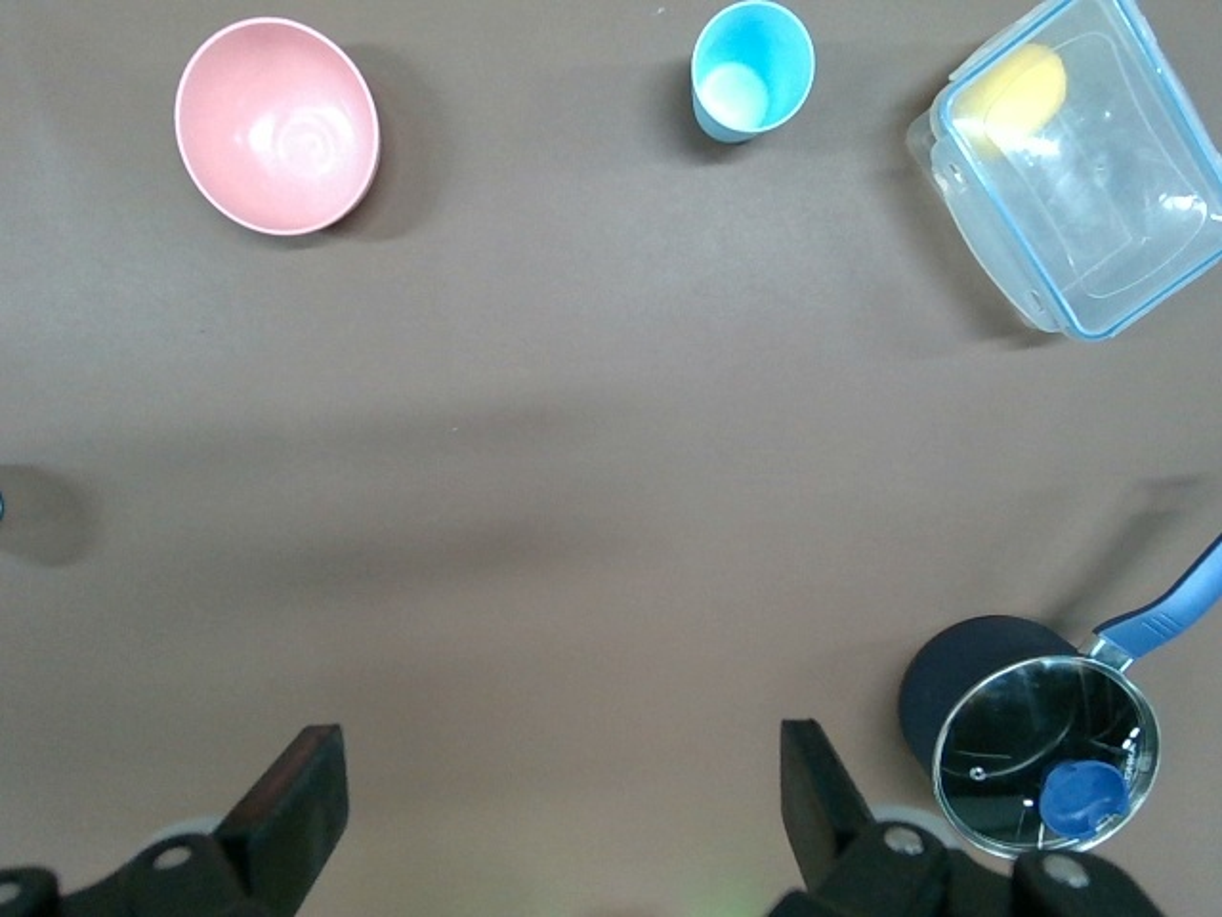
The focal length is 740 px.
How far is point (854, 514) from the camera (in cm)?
60.2
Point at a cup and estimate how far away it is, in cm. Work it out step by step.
Position in the image: (753, 58)
Edges: (692, 71), (814, 71)
Size in the image = 814 - 692 = 122 px
Physical size ~ 8.4 cm
Depth = focal length * physical size / size in the image = 740 * 8.4 / 122 = 51.0 cm
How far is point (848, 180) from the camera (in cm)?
55.0
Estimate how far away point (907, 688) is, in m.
0.621
